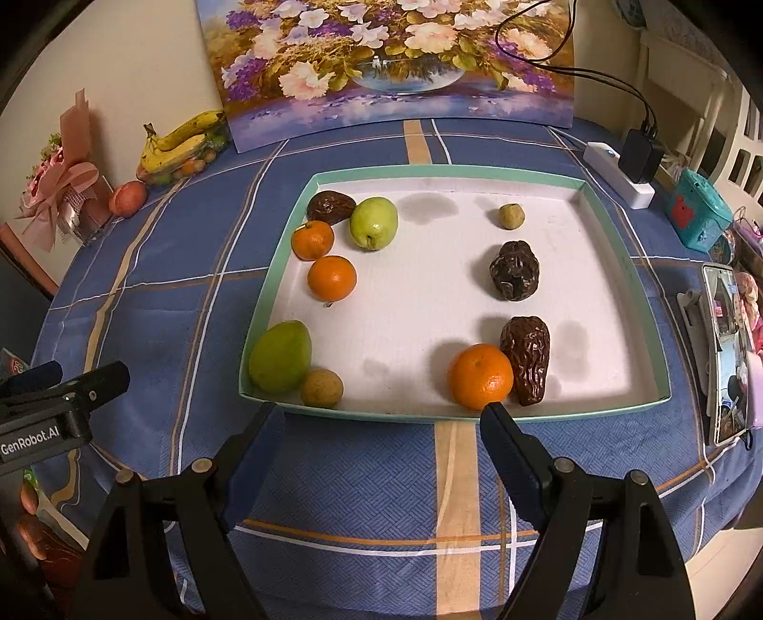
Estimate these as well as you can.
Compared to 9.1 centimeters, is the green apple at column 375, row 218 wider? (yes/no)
No.

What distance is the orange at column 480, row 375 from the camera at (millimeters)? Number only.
149

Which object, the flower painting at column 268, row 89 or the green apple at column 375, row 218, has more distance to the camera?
flower painting

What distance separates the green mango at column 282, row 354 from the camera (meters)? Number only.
0.173

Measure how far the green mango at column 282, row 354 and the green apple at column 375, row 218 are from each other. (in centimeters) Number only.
12.3

